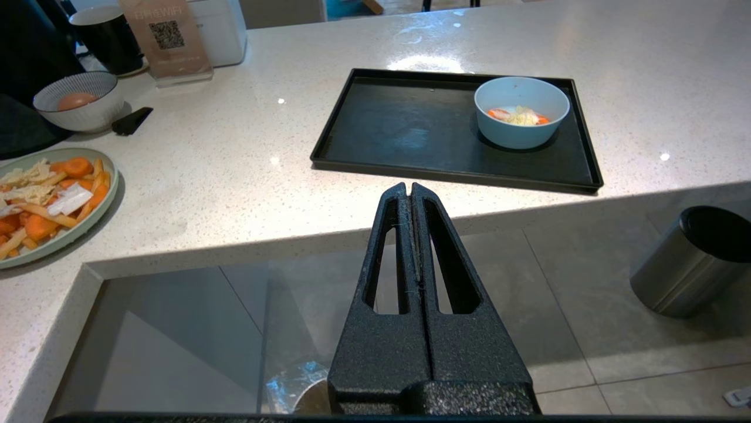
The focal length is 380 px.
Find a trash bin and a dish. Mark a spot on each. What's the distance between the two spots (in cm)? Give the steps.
Trash bin: pixel (697, 262), depth: about 101.6 cm
Dish: pixel (71, 227), depth: about 40.4 cm
Difference in the image plane: about 120.6 cm
Depth difference = 101.6 - 40.4 = 61.2 cm
Straight-line distance = sqrt(difference in the image plane^2 + depth difference^2) = sqrt(120.6^2 + 61.2^2) = 135.2 cm
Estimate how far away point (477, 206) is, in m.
0.43
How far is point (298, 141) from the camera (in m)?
0.52
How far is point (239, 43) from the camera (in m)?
0.66
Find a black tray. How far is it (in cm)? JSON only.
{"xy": [400, 131], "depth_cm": 52.7}
